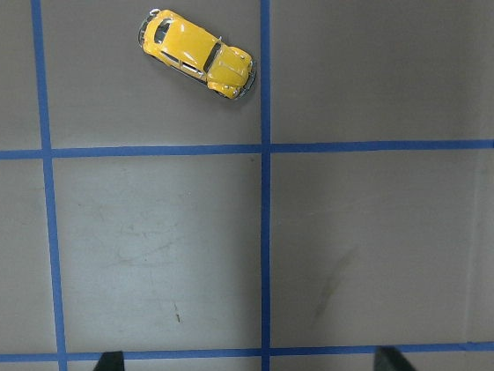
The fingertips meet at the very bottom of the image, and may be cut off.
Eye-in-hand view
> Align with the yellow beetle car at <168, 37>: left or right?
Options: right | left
left
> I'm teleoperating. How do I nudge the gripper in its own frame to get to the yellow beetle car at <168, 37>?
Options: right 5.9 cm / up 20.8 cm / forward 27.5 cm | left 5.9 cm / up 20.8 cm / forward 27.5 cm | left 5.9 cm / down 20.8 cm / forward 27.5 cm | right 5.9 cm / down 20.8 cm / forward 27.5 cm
left 5.9 cm / up 20.8 cm / forward 27.5 cm
